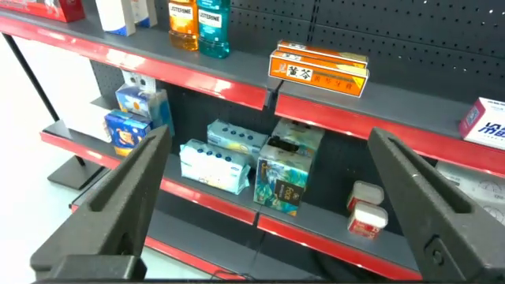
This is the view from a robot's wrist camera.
If air were blown at the orange box @ (x=341, y=78) from the photo's middle outward, which way would the orange box @ (x=341, y=78) be pushed, right or left?
right

Scanning sideways across the image, starting from which edge, left or right, would the white box @ (x=120, y=15) turn up sooner?
left

